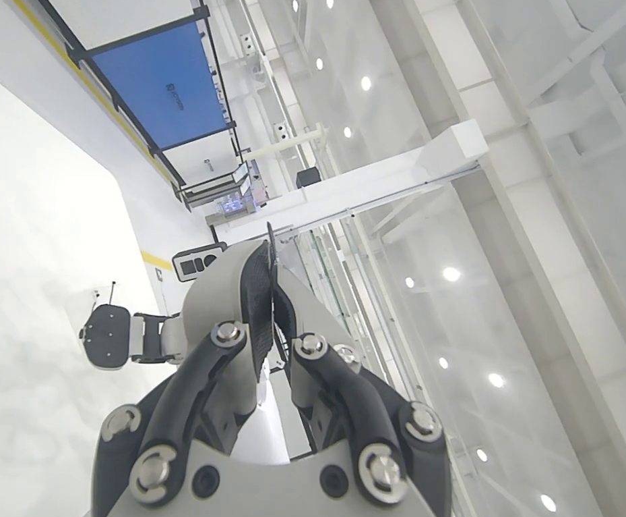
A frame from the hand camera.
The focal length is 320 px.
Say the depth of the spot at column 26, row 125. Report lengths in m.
Maybe 0.41 m.
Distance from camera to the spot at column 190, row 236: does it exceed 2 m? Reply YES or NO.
YES.
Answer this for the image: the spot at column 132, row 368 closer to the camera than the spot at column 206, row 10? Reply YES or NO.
YES.
